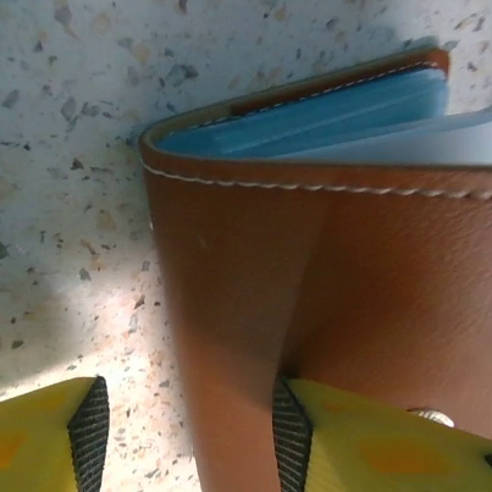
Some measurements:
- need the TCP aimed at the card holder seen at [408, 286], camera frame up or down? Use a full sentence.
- In the gripper's camera frame, the direction toward the card holder seen at [408, 286] is up.
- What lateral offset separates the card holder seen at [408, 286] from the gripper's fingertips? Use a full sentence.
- To be in line with the card holder seen at [408, 286], the fingertips should slide 3.1 centimeters right.
